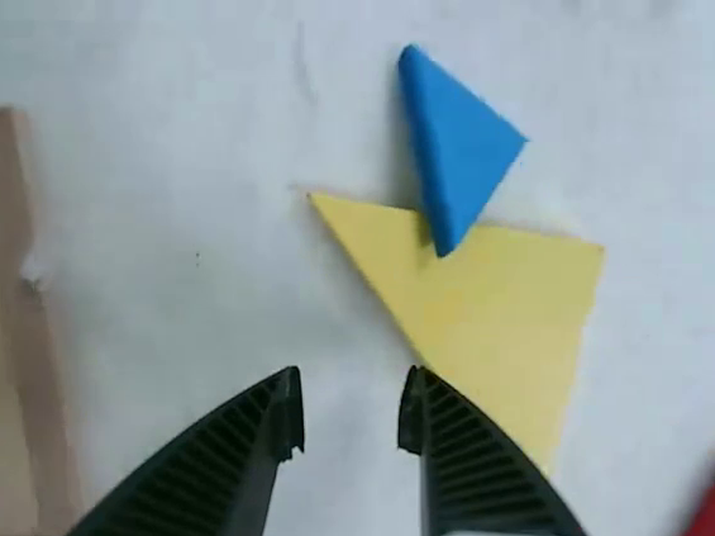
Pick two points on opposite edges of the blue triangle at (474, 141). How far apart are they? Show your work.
Real size ~ 2.5 cm
Edge pixels: (414, 153), (520, 132)
Size in pixels = sqrt((520 - 414)**2 + (153 - 132)**2) = 108 px
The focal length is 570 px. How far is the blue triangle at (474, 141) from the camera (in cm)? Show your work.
Depth = focal length * real size / size in pixels = 570 * 2.5 / 108 = 13.2 cm
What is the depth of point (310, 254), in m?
0.143
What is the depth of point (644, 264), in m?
0.146
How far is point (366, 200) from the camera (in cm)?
14.2
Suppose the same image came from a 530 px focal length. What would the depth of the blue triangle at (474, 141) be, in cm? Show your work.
Depth = focal length * real size / size in pixels = 530 * 2.5 / 108 = 12.3 cm
